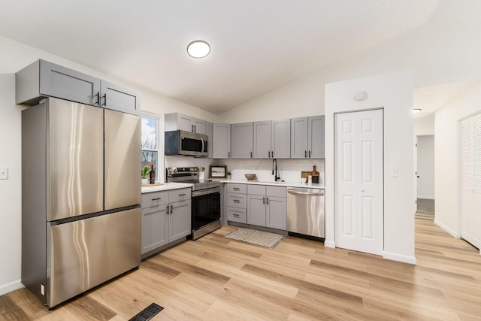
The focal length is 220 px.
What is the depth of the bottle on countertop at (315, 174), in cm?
416.0
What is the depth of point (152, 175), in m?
3.543
